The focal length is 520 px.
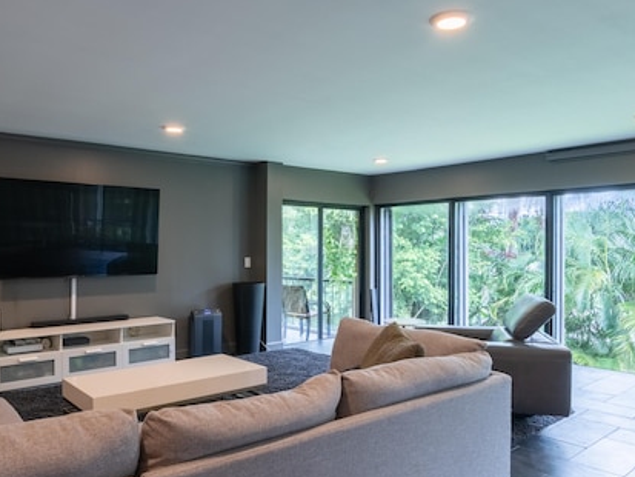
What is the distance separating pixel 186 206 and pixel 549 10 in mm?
4417

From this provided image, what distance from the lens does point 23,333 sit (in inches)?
177

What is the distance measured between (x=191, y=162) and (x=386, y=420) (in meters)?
4.64

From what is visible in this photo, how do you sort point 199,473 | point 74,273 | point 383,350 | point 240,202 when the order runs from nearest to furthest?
point 199,473
point 383,350
point 74,273
point 240,202

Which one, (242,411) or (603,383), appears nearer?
(242,411)

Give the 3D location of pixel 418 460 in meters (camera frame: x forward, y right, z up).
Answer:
(2.25, 0.44, -0.97)

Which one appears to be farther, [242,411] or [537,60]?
[537,60]

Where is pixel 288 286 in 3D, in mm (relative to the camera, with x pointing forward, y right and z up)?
(7007, -406, -660)

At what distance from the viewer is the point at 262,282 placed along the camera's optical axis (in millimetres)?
6452

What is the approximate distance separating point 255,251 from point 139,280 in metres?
1.57

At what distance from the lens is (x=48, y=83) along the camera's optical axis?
3369 millimetres

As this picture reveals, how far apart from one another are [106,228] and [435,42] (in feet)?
12.4

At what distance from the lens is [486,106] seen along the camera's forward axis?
417cm

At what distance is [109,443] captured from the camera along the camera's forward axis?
4.73 ft

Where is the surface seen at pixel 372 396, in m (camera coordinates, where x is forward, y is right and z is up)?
(2.13, 0.22, -0.65)

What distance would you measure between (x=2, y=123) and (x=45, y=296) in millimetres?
1667

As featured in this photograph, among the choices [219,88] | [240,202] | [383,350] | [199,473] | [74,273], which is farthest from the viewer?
[240,202]

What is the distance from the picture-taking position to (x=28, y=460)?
4.22 feet

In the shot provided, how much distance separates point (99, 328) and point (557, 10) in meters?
4.40

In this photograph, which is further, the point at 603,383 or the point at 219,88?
the point at 603,383

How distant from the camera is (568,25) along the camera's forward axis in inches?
107

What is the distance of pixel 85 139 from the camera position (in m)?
5.07

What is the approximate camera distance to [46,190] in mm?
4836
